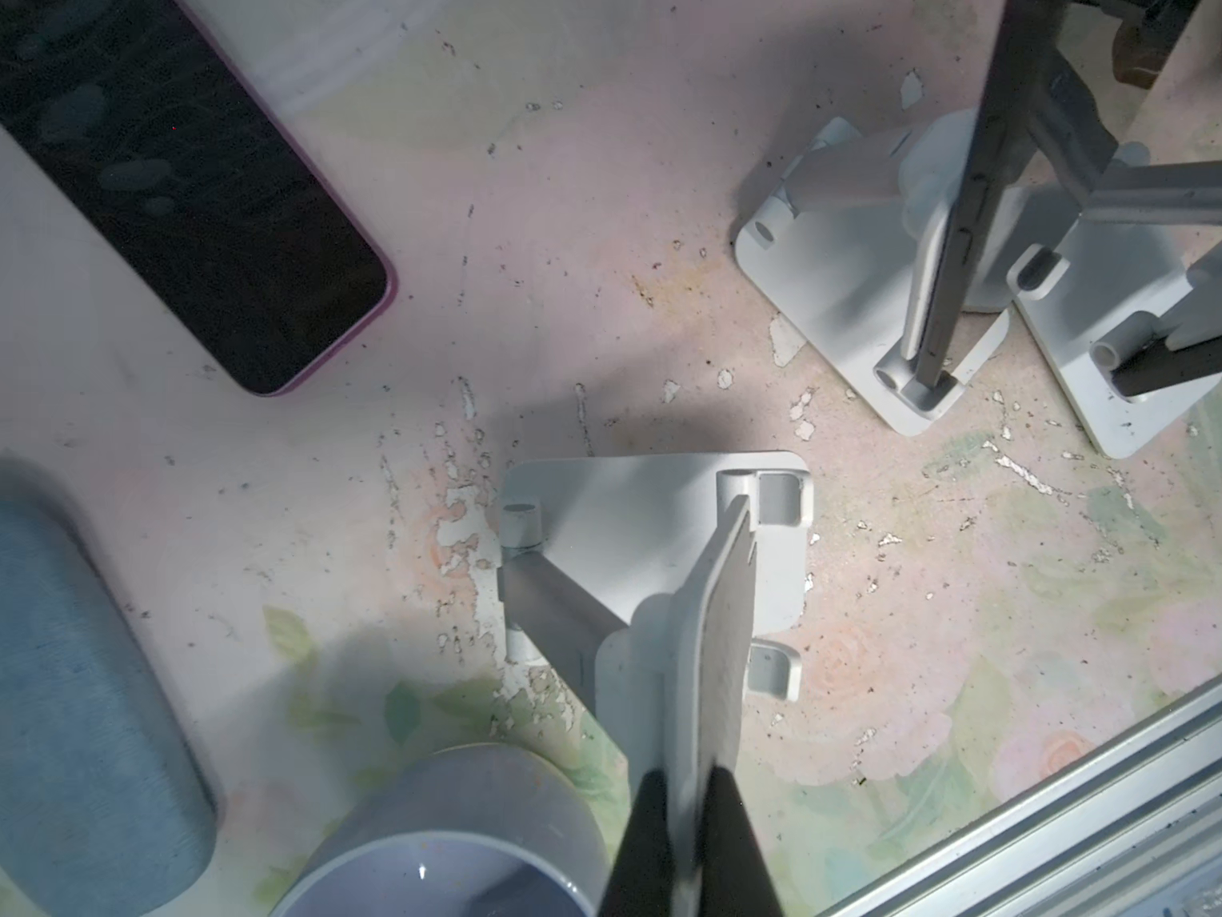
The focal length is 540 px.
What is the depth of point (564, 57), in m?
0.202
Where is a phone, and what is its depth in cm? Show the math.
Location: (66, 38)
Edge pixels: (85, 216), (237, 77)
Size in the image = √((237 − 85)² + (216 − 77)²) = 206 px
Actual size ≈ 7.0 cm
Distance from the camera = focal length × actual size / size in the image = 540 × 7.0 / 206 = 18.3 cm
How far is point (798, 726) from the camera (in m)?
0.258
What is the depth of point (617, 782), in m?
0.254
